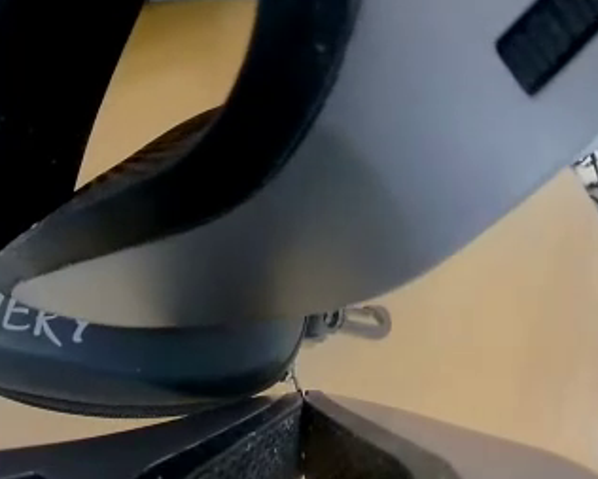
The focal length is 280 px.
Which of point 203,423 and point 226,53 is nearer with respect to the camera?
point 203,423

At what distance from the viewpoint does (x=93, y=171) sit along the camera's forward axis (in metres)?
0.126

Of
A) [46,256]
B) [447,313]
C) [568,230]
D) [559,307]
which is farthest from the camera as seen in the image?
[568,230]

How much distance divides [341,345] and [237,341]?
7.3 cm

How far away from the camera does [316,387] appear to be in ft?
0.402

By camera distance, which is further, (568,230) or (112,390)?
(568,230)

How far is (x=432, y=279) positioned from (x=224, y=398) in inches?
5.39

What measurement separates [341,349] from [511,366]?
0.135 metres

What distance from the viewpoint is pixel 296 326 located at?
3.46 inches

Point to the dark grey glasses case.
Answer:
(76,341)

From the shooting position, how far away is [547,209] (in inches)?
9.40

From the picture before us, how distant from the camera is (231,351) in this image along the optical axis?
0.074 meters

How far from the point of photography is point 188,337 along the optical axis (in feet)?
0.226

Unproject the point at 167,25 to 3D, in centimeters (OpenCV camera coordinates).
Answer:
(-9.6, -15.7, 17.3)

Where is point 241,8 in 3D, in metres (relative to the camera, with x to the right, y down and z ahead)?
(-0.048, -0.192, 0.201)

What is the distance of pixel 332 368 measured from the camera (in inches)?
5.02

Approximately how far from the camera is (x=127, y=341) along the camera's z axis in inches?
2.44

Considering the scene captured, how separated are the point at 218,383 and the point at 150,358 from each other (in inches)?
0.78

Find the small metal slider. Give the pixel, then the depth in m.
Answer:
(349, 322), 0.137 m
